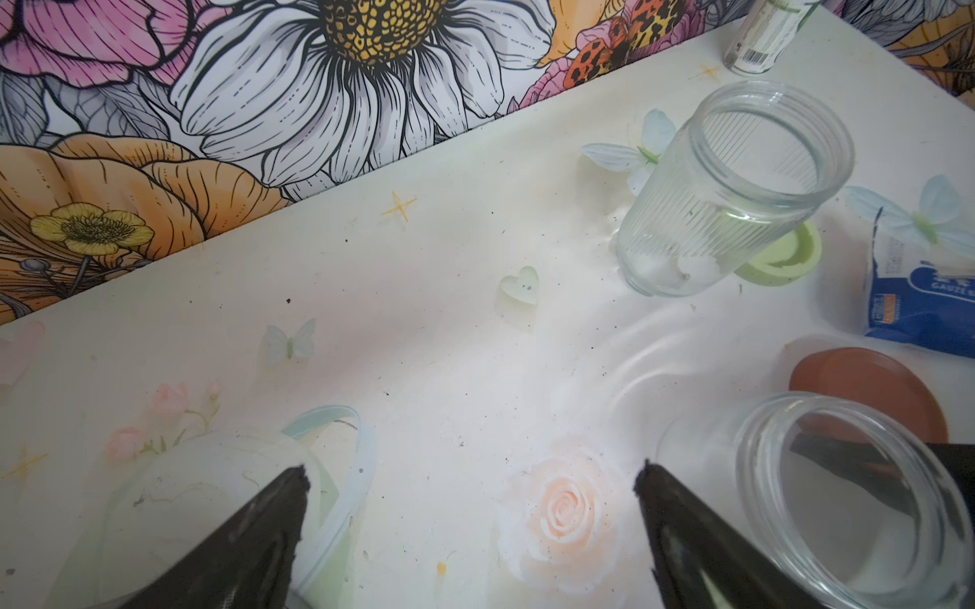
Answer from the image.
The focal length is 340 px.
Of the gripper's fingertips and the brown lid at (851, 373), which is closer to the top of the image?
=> The brown lid at (851, 373) is nearer the top of the image than the gripper's fingertips.
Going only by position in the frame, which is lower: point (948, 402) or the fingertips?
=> The fingertips are lower in the frame.
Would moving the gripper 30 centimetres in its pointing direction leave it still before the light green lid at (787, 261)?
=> Nope
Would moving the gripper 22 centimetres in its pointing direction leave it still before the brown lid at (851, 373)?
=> Nope
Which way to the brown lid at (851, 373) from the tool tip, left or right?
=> Right, no doubt.
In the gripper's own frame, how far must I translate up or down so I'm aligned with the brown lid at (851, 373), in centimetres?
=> The up/down move of the end effector in its own frame that lines it up with the brown lid at (851, 373) is 6.9 centimetres down.
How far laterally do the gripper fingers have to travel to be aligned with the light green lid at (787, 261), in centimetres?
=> For the light green lid at (787, 261): 26.4 centimetres right.
